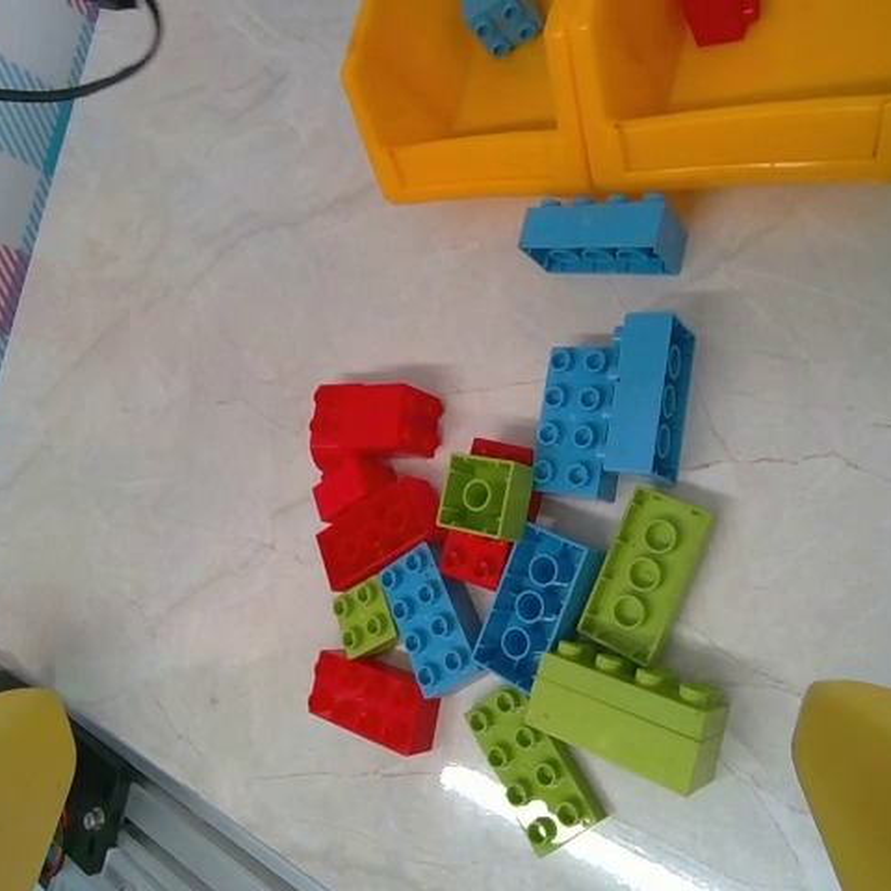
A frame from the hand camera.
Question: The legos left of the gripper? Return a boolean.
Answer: false

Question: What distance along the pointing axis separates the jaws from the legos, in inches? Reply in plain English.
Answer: Projected onto the approach axis, the distance from the fingertips to the legos comes to 7.1 inches.

